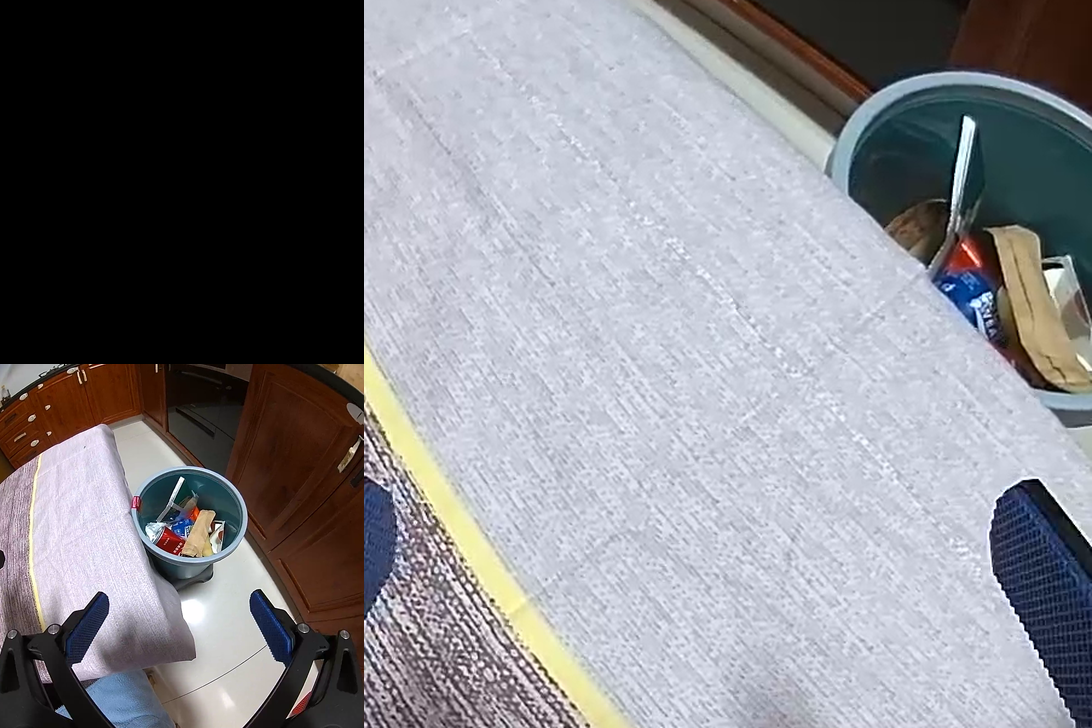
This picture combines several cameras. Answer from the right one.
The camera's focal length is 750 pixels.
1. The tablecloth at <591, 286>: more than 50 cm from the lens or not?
No.
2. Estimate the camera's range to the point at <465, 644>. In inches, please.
8.6
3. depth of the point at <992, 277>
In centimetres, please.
47.1
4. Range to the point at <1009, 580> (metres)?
0.108
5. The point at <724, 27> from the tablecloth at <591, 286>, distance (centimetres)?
91.2
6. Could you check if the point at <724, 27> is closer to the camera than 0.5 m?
No.
